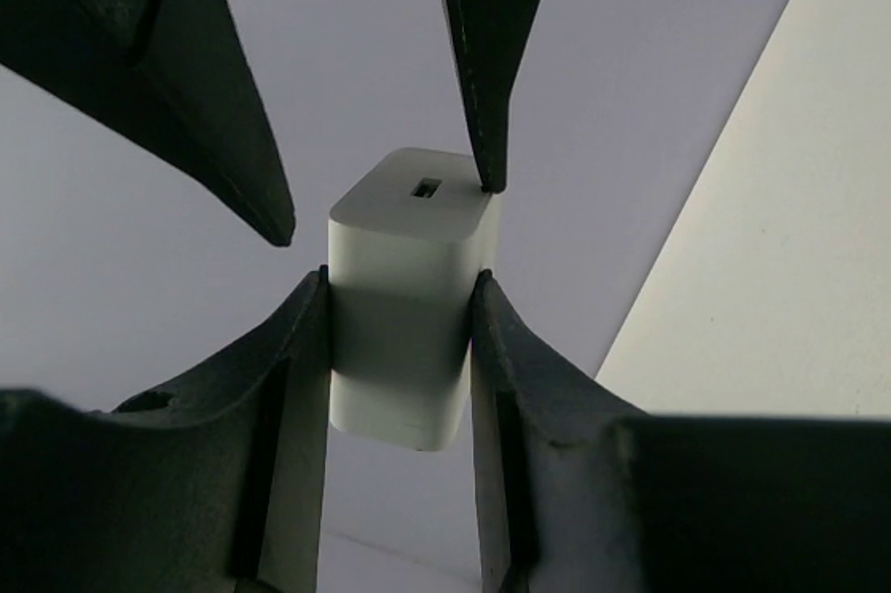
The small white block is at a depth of 131 millimeters.
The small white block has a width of 30 millimeters.
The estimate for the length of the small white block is 72 millimeters.
